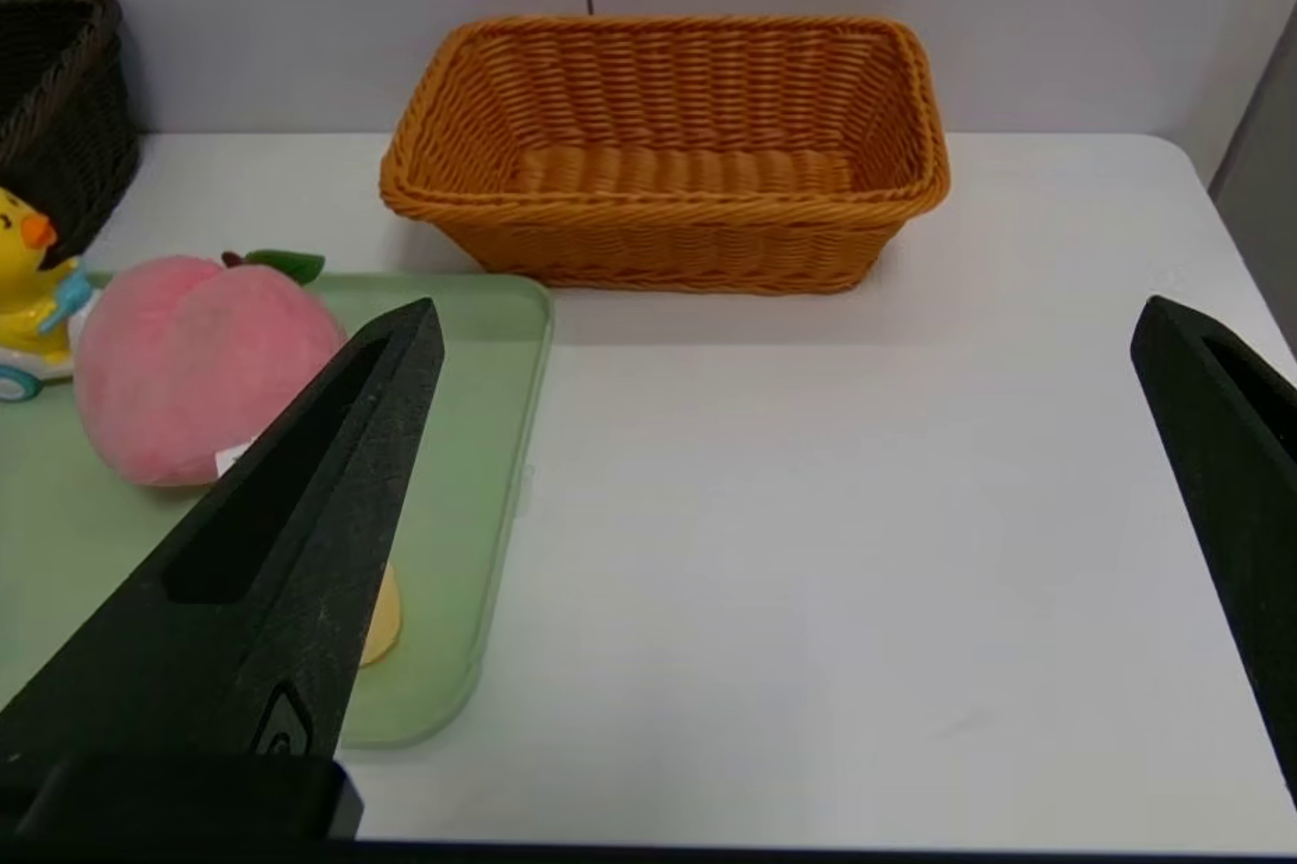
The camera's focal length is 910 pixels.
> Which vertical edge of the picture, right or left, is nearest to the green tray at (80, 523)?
left
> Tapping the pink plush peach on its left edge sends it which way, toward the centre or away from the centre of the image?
toward the centre
